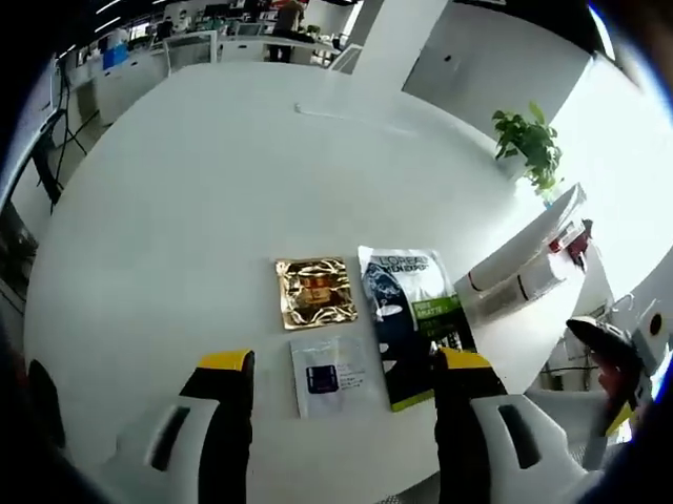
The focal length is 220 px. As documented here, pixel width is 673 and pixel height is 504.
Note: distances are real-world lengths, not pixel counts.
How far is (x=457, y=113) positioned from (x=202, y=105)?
2.967 m

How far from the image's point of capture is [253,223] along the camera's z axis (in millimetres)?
209

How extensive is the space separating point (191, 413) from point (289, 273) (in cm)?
14.8

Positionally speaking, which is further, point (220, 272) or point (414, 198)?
point (414, 198)

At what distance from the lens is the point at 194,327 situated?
13.9 cm

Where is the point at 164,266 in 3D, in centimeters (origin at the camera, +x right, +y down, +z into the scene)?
(-15.9, 1.3, 15.4)

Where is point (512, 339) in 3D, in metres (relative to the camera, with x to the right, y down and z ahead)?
(0.246, 0.126, 0.231)

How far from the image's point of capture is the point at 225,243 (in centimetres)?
18.8

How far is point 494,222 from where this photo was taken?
0.391 metres

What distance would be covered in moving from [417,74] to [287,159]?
3.438m

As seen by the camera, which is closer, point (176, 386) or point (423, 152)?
point (176, 386)

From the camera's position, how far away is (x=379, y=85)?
792mm

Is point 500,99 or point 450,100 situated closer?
point 500,99

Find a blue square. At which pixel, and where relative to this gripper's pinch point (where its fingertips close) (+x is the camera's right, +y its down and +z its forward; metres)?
[331,376], offset (-0.005, 0.047, 0.030)

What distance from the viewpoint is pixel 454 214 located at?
0.337m

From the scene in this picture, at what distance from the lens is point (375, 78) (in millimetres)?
2100

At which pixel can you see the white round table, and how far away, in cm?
[210, 210], 20.0 cm

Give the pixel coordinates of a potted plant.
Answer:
[529,142]

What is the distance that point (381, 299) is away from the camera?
0.200 meters

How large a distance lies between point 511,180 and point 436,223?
0.749 meters
